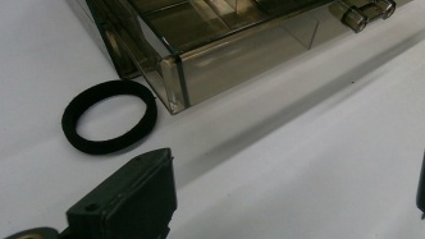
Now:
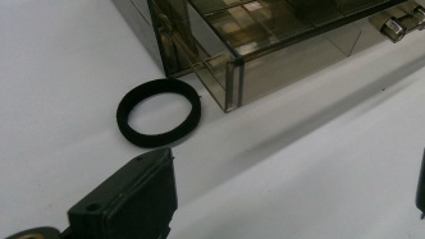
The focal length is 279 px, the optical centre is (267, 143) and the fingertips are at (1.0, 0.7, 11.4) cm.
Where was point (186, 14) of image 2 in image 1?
[130, 10]
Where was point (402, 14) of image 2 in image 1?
[365, 3]
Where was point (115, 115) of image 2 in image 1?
[60, 122]
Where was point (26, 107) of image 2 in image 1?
out of view
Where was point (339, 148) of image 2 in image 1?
[305, 147]
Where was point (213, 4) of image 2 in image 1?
out of view
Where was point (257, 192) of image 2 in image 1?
[216, 197]
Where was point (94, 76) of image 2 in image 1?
[40, 80]
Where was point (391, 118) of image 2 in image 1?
[360, 112]
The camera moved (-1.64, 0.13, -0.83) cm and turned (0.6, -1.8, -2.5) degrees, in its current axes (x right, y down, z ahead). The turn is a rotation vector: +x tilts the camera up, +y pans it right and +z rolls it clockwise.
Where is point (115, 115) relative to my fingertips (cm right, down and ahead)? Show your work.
Match in image 1: (60, 122)
Lens distortion: small
Without the rotation = (60, 122) rotated by (-0.6, 1.8, 2.5) degrees = (74, 117)
Parallax in x = 74 − 115 = -41 px
Pixels from centre = 74 − 267 = -193 px
Depth = (focal length × move right − pixels from centre × move ahead) ÷ parallax = (279 × (-1.64) − (-193) × (-0.83)) ÷ (-41) = (-457.56 − 160.19) ÷ (-41) = -617.75 ÷ (-41) = 15.1 cm
Right of the camera = (x − centre x) × depth ÷ focal length = (115 − 267) × 15.1 ÷ 279 = -8.2 cm
Down from the camera = (y − centre y) × depth ÷ focal length = (115 − 143) × 15.1 ÷ 279 = -1.5 cm
Offset = (right, down, depth) − fingertips = (-8.2, -1.5, 15.1) − (1.0, 0.7, 11.4) = (-9.2, -2.2, 3.7) cm
Between the fingers? no
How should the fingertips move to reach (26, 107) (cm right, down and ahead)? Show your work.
Match in image 1: out of view, so can't triangulate
Depth ≈ 15.4 cm
Right of the camera ≈ -13.5 cm
Down from the camera ≈ -2.0 cm
Offset = (right, down, depth) − fingertips = (-13.5, -2.0, 15.4) − (1.0, 0.7, 11.4) = (-14.5, -2.7, 4.0) cm
Between the fingers? no
